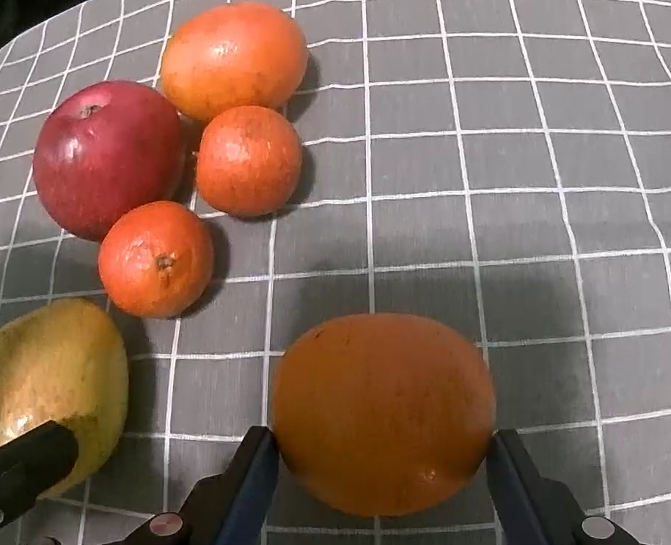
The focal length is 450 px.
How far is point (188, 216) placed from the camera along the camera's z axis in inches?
6.43

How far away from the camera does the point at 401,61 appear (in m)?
0.210

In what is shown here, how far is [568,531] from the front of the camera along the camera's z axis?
0.063 metres

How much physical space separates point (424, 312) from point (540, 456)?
6.8 cm

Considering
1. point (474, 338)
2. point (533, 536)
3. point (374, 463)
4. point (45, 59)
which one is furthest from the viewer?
point (45, 59)

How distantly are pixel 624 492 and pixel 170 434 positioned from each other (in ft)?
0.564

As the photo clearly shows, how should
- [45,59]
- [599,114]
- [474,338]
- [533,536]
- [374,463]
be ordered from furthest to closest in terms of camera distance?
[45,59]
[599,114]
[474,338]
[374,463]
[533,536]

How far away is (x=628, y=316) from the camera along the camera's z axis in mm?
146

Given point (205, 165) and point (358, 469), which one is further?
point (205, 165)

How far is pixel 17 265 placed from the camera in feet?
0.681

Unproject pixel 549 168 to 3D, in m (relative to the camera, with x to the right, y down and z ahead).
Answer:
(0.091, -0.047, 0.177)

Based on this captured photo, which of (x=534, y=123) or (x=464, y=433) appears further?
(x=534, y=123)

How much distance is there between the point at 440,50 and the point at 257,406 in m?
0.189

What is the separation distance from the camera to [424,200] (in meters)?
0.183

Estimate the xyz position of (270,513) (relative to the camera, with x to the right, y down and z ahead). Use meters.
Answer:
(-0.024, 0.082, 0.139)

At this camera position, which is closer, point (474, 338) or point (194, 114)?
point (474, 338)

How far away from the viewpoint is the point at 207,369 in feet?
0.558

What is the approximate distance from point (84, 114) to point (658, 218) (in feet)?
0.794

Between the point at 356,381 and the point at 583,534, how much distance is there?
5.6 centimetres

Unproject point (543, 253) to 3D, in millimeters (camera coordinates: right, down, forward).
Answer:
(81, -9, 164)

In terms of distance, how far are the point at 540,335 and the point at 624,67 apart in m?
0.157

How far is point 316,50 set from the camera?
0.221 meters

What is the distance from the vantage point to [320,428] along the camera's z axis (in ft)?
0.309
